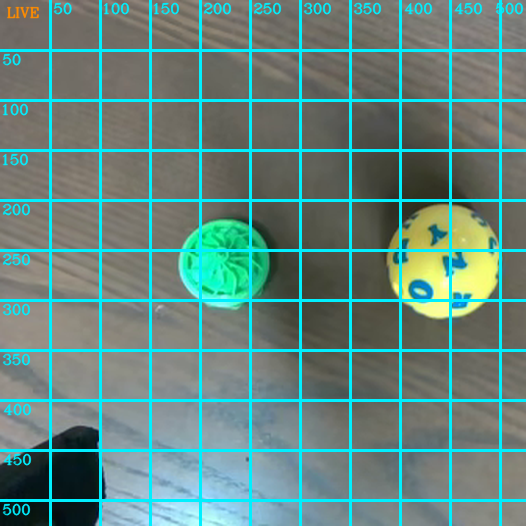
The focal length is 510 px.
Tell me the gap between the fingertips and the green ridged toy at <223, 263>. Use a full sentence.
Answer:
Measured at the fingertips, my distance to the green ridged toy at <223, 263> is 8.2 inches.
